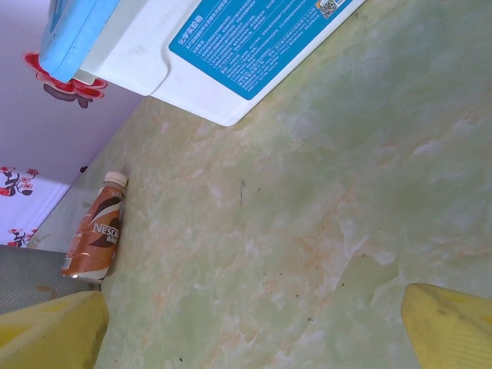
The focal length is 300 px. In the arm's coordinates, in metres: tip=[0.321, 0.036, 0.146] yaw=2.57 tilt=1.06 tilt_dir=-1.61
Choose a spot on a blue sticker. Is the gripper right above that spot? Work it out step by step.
Blue sticker: at (240, 42)
Spot straight below the gripper: (399, 306)
Error right in the picture ≈ -0.057 m
Error up in the picture ≈ 0.203 m
Picture right, in the arm's axes = (cos(yaw), sin(yaw)) = (cos(2.57), sin(2.57)) = (-0.841, 0.541)
Picture up, in the arm's axes = (-sin(yaw), cos(yaw)) = (-0.541, -0.841)
Move = error right · picture right + error up · picture up = -0.057 · (-0.841, 0.541) + 0.203 · (-0.541, -0.841) = (-0.062, -0.202) m
Target = tip + move = (0.321, 0.036) + (-0.062, -0.202) = (0.259, -0.166) m
Length of the move = √((-0.062)² + (-0.202)²) = 0.211 m
Lined up (within 0.02 m)? 0.211 ≥ 0.02, so no
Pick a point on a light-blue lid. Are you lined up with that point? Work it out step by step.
Light-blue lid: at (78, 21)
Spot straight below the gripper: (399, 306)
Error right in the picture ≈ -0.095 m
Error up in the picture ≈ 0.165 m
Picture right, in the arm's axes = (cos(yaw), sin(yaw)) = (cos(2.57), sin(2.57)) = (-0.841, 0.541)
Picture up, in the arm's axes = (-sin(yaw), cos(yaw)) = (-0.541, -0.841)
Move = error right · picture right + error up · picture up = -0.095 · (-0.841, 0.541) + 0.165 · (-0.541, -0.841) = (-0.009, -0.190) m
Target = tip + move = (0.321, 0.036) + (-0.009, -0.190) = (0.312, -0.154) m
Length of the move = √((-0.009)² + (-0.190)²) = 0.190 m
Lined up (within 0.02 m)? 0.190 ≥ 0.02, so no
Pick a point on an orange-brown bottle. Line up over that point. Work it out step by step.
Orange-brown bottle: at (89, 257)
Spot straight below the gripper: (399, 306)
Error right in the picture ≈ -0.366 m
Error up in the picture ≈ 0.072 m
Picture right, in the arm's axes = (cos(yaw), sin(yaw)) = (cos(2.57), sin(2.57)) = (-0.841, 0.541)
Picture up, in the arm's axes = (-sin(yaw), cos(yaw)) = (-0.541, -0.841)
Move = error right · picture right + error up · picture up = -0.366 · (-0.841, 0.541) + 0.072 · (-0.541, -0.841) = (0.269, -0.259) m
Target = tip + move = (0.321, 0.036) + (0.269, -0.259) = (0.590, -0.223) m
Length of the move = √(0.269² + (-0.259)²) = 0.373 m
Lined up to begin with (within 0.02 m)? 0.373 ≥ 0.02, so no
